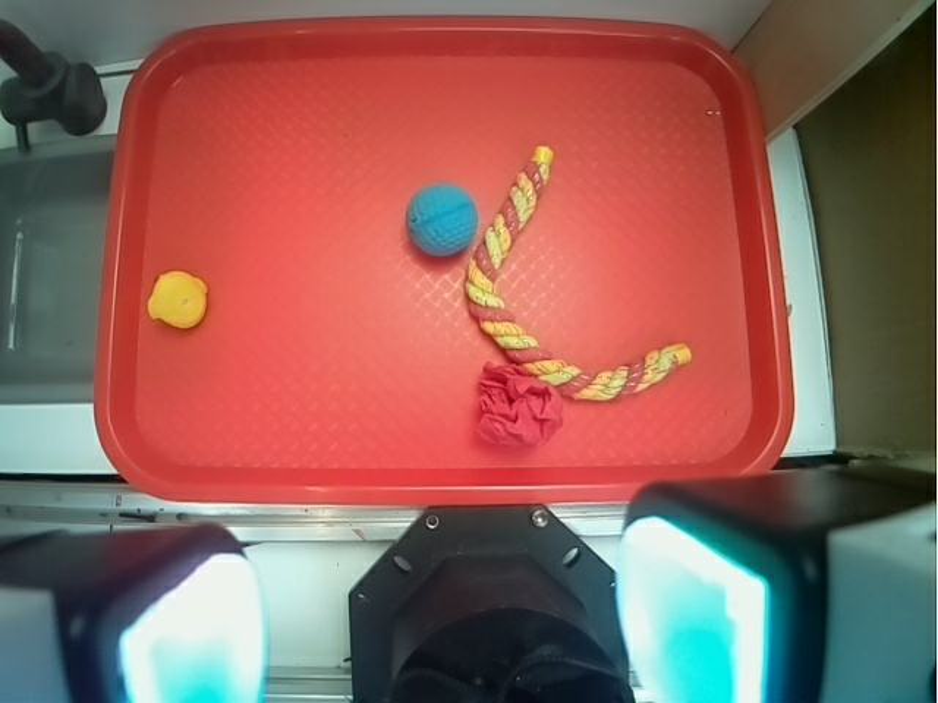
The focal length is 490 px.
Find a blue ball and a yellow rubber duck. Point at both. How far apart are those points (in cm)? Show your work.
Blue ball: pixel (441, 220), depth ≈ 25.7 cm
Yellow rubber duck: pixel (178, 300), depth ≈ 26.8 cm
Offset in the image plane ≈ 15.5 cm
Depth offset = 26.8 − 25.7 = 1.1 cm
Distance = √(offset in the image plane² + depth offset²) = √(15.5² + 1.1²) = 15.5 cm
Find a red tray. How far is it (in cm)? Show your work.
Location: (295, 117)
Edge pixels: (106, 262), (778, 262)
Span in the image = 778 − 106 = 672 px
Actual span ≈ 39.8 cm
Distance from the camera = focal length × actual span ÷ span in the image = 490 × 39.8 ÷ 672 = 29.0 cm
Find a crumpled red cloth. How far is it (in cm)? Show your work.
Location: (516, 404)
Edge pixels: (478, 404), (562, 404)
Span in the image = 562 − 478 = 84 px
Actual span ≈ 4.4 cm
Distance from the camera = focal length × actual span ÷ span in the image = 490 × 4.4 ÷ 84 = 25.7 cm
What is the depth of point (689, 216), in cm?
29.9
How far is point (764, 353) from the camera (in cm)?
28.6
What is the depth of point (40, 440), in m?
0.274
